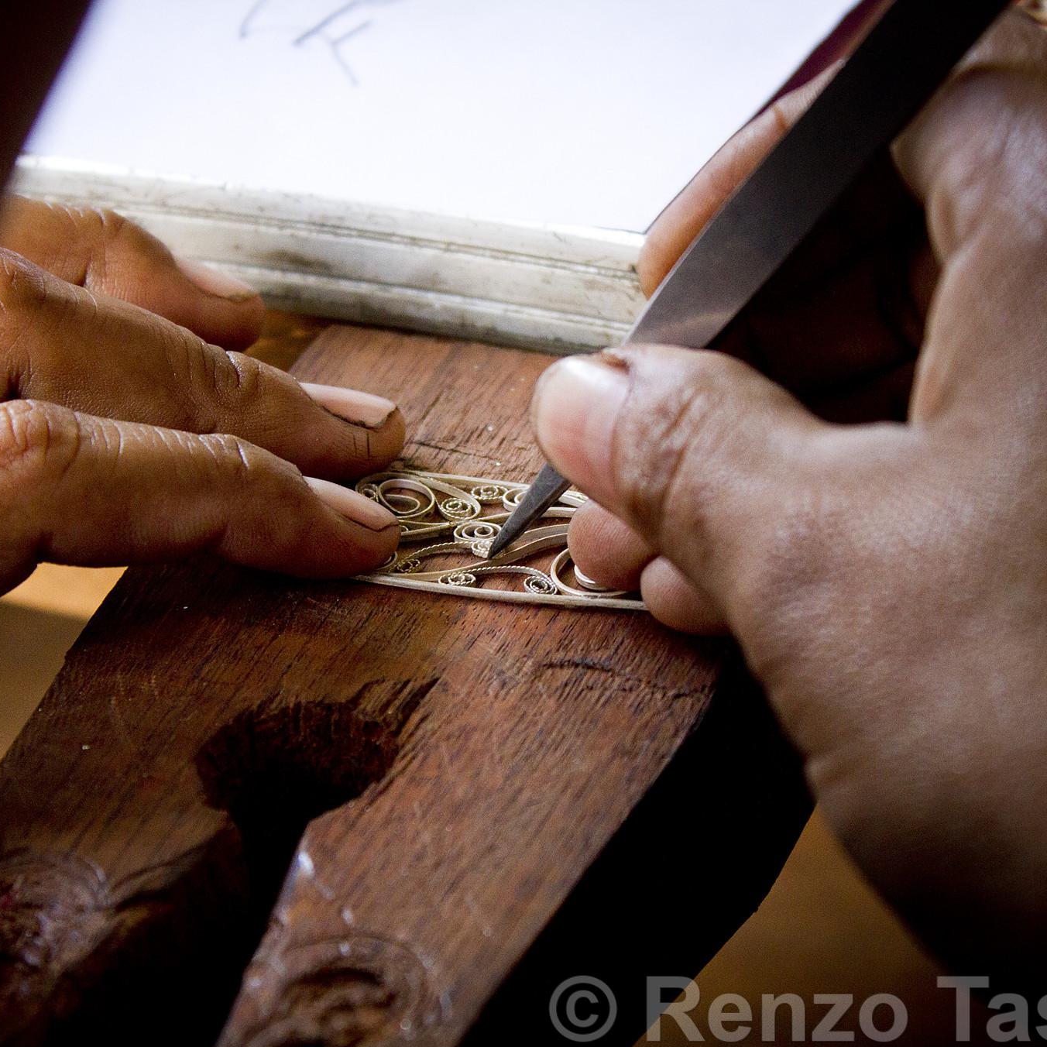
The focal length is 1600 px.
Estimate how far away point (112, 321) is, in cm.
18.8
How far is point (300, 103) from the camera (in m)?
0.275
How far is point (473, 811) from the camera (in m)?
0.153
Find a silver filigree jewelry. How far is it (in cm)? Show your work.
Pixel: (472, 533)
Opposite edges: (355, 489), (643, 605)
Size in the image = sqrt((643 - 355)**2 + (605 - 489)**2) = 310 px
Physical size ~ 3.7 cm
Distance = focal length * physical size / size in the image = 1600 * 3.7 / 310 = 19.1 cm
